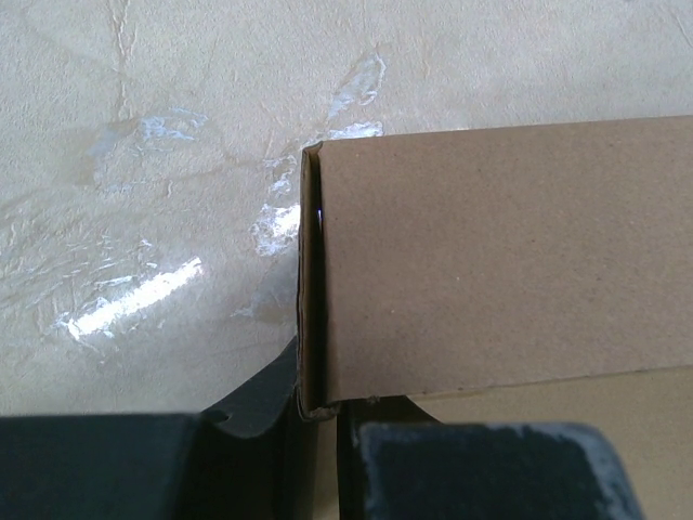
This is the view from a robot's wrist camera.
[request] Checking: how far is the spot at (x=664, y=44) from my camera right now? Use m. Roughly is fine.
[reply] 0.19 metres
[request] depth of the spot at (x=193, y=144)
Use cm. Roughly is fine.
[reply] 16 centimetres
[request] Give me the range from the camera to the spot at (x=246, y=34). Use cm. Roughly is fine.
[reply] 16 centimetres
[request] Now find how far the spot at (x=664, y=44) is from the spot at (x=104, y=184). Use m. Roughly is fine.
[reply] 0.24 metres
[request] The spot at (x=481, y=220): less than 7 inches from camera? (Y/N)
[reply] Y
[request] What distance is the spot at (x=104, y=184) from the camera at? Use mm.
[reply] 157 millimetres
